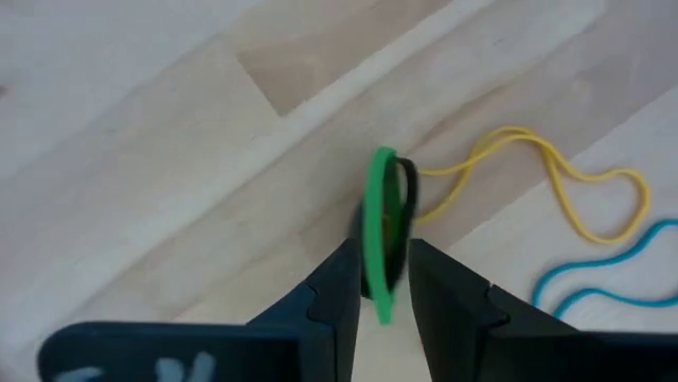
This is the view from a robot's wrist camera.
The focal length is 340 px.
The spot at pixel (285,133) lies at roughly 156 mm from the camera.
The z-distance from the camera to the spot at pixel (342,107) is 157 mm.
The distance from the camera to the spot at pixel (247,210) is 156 mm.
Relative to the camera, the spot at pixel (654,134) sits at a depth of 166 mm.
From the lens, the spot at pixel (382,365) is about 163 mm away.
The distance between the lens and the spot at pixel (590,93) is 163 mm.
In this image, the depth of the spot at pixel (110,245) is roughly 153 mm.
